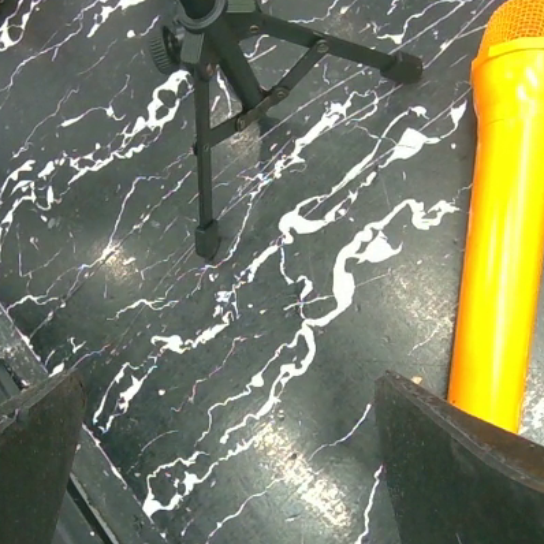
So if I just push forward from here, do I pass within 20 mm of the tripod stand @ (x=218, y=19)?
No.
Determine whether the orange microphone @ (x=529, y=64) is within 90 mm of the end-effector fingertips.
No.
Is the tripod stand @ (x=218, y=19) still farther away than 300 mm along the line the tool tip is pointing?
No.
